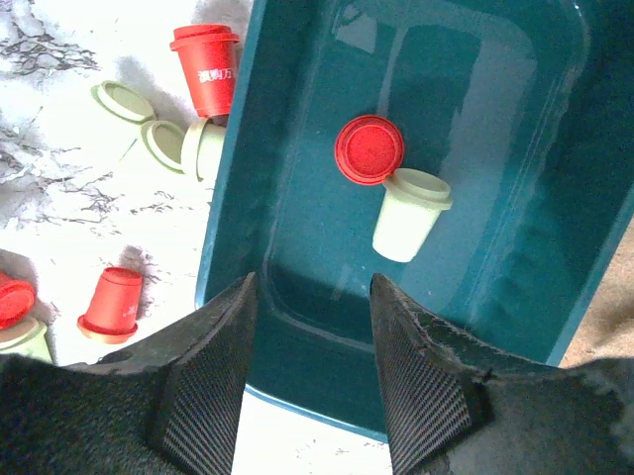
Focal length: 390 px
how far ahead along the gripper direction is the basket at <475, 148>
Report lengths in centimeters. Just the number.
9.0
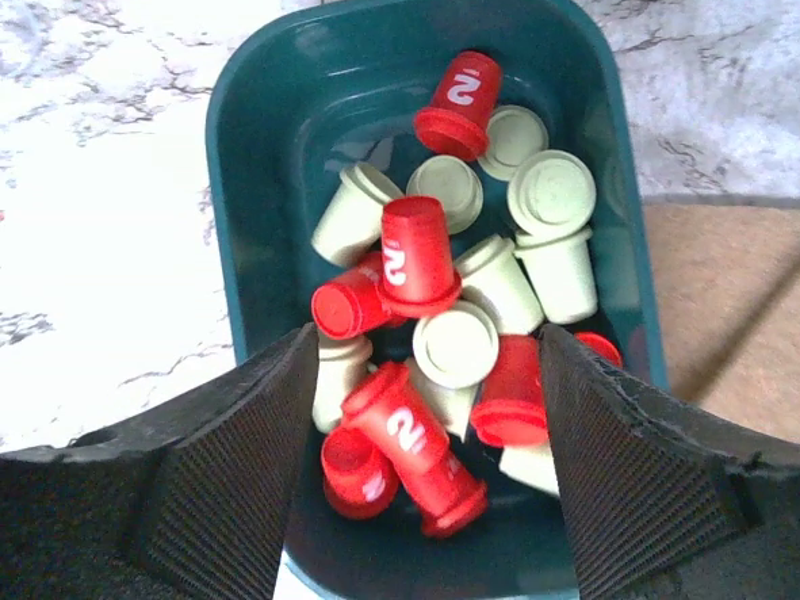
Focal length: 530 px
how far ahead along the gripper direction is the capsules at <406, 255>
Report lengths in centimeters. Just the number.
5.8
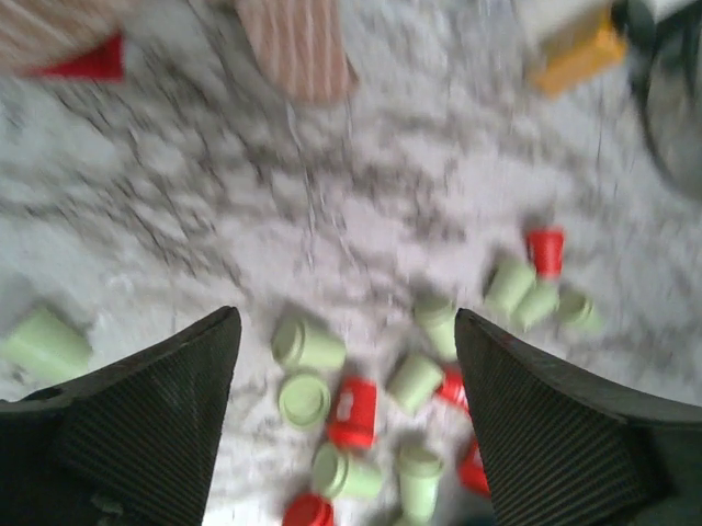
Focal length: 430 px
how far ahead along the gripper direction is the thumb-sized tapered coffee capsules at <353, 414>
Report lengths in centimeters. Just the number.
2.5
